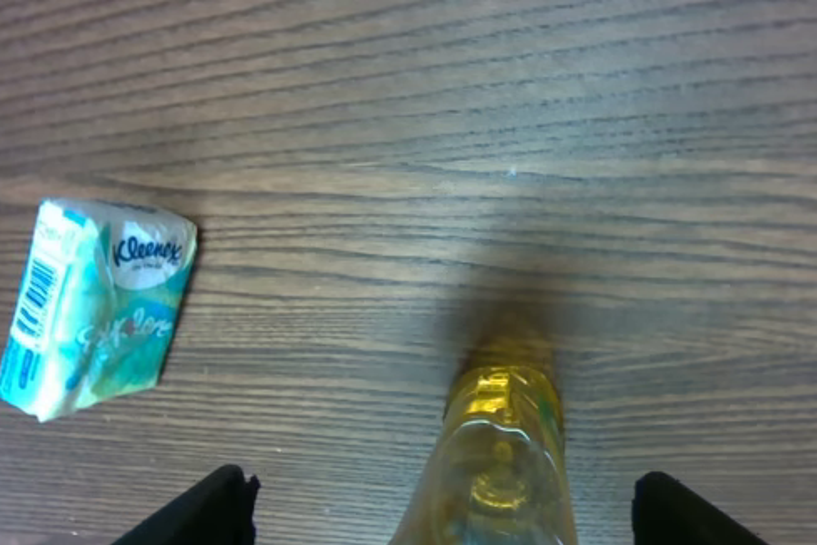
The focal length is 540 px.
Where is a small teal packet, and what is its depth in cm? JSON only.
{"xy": [112, 253], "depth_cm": 18.1}
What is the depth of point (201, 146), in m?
0.22
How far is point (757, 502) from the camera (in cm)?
20.8
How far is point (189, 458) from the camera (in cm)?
23.6
